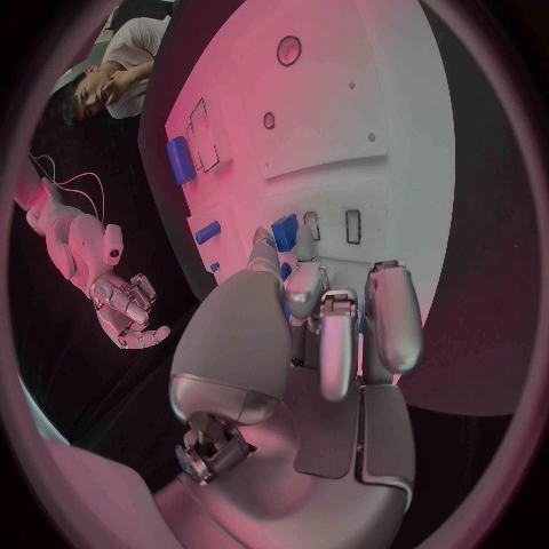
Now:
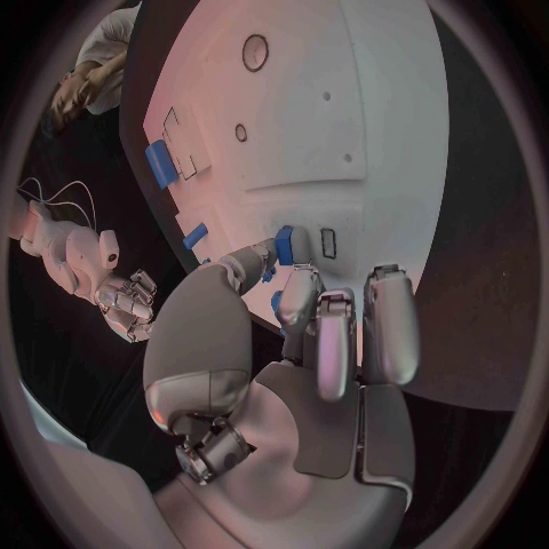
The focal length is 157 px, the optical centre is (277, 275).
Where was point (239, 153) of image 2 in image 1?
[265, 141]
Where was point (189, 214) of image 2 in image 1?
[201, 213]
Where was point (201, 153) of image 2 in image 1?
[225, 144]
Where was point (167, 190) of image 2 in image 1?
[181, 189]
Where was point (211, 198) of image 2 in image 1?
[228, 193]
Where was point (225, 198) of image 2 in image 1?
[244, 191]
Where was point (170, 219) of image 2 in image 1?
[180, 221]
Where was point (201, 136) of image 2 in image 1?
[226, 128]
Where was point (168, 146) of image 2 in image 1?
[190, 143]
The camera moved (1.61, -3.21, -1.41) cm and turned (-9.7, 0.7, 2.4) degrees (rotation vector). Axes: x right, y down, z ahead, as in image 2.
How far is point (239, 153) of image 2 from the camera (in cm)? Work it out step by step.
Match in image 1: (265, 141)
Lens distortion: too large to triangulate
Depth by eye ≈ 11.8 cm
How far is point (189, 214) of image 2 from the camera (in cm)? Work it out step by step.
Match in image 1: (201, 213)
Lens distortion: too large to triangulate
Depth by eye ≈ 23.7 cm
